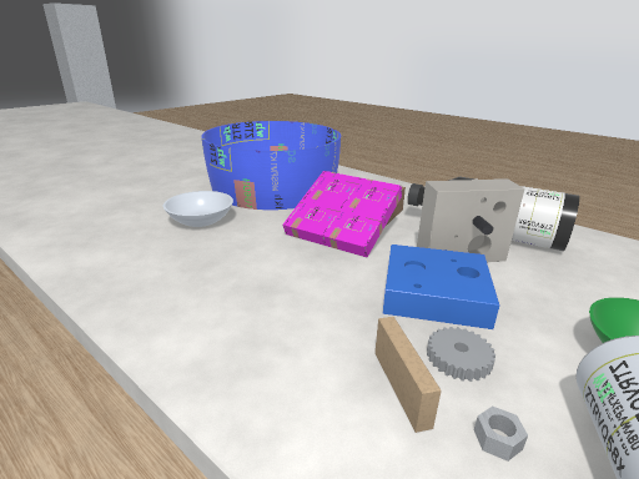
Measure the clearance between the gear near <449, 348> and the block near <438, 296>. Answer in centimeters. 1.8
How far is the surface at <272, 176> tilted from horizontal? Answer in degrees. 86
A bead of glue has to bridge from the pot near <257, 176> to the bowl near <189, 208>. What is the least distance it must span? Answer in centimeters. 1.6
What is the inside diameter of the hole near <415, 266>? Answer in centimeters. 2.1
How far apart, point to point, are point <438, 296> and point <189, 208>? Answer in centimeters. 37.0
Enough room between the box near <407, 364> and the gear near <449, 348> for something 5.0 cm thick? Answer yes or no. No
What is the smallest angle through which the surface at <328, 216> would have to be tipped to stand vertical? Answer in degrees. 67
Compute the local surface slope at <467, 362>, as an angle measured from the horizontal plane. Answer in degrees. 1
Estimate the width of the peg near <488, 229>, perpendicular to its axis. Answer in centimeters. 1.2
